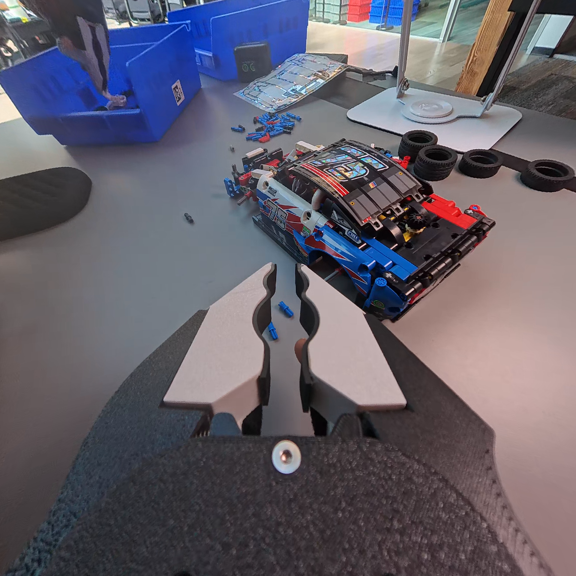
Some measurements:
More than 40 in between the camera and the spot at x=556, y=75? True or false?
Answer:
True
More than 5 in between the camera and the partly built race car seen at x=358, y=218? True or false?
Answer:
True
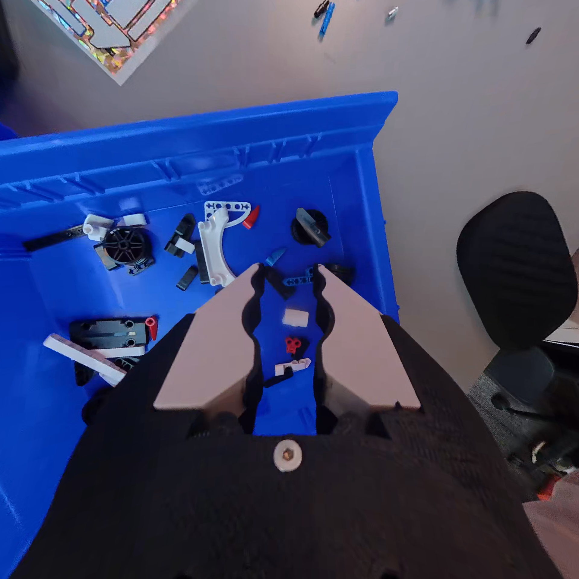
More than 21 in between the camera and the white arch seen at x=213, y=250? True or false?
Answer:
False
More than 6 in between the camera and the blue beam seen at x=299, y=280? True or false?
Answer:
True
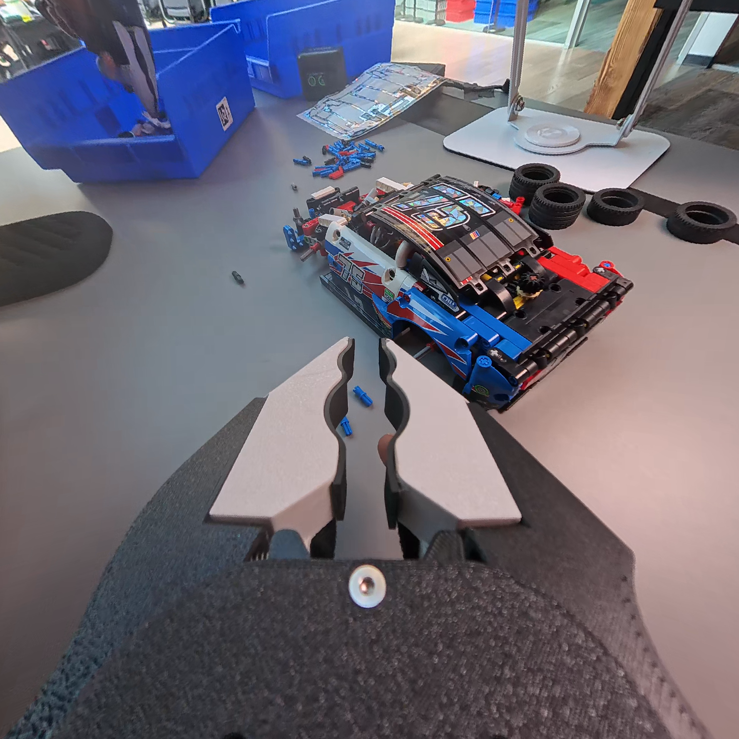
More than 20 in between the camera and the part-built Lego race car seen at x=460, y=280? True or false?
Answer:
False
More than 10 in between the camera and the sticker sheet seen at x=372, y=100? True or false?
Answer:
True
